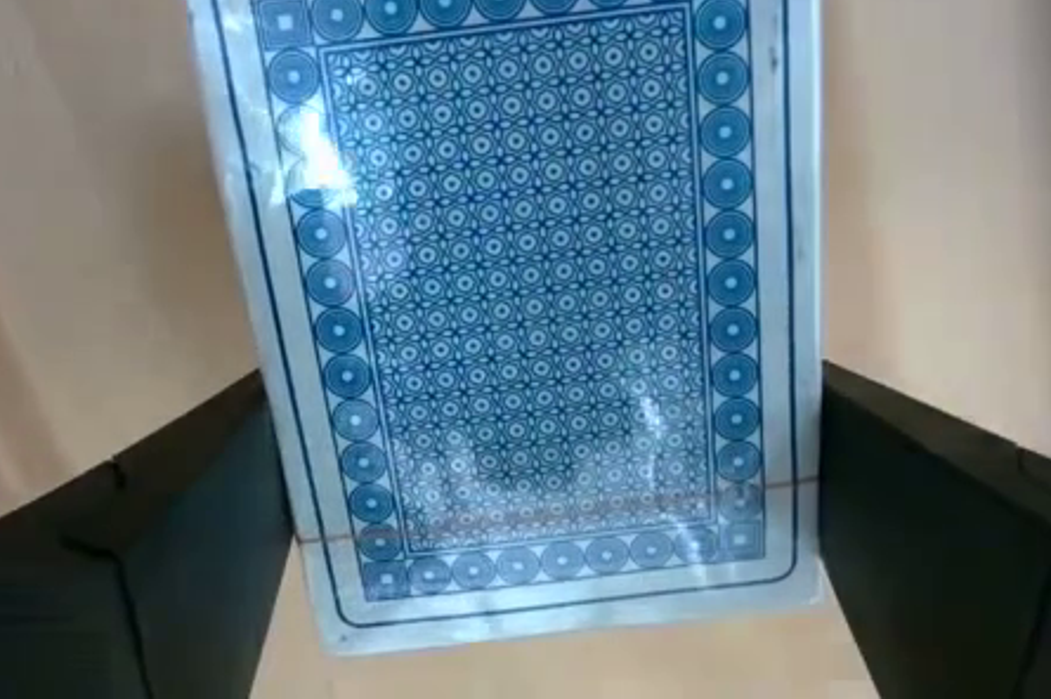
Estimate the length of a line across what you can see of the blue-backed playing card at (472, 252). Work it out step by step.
Physical size ≈ 6.4 cm
Edges: (245, 277), (820, 215)
Size in pixels = √((820 − 245)² + (277 − 215)²) = 578 px
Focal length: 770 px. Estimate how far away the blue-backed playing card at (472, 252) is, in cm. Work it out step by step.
Depth = focal length × physical size ÷ size in pixels = 770 × 6.4 ÷ 578 = 8.5 cm
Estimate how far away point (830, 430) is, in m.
0.090
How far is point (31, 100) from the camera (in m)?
0.135
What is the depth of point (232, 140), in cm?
8.2
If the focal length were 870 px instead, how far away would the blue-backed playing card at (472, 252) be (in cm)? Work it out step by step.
Depth = focal length × physical size ÷ size in pixels = 870 × 6.4 ÷ 578 = 9.6 cm
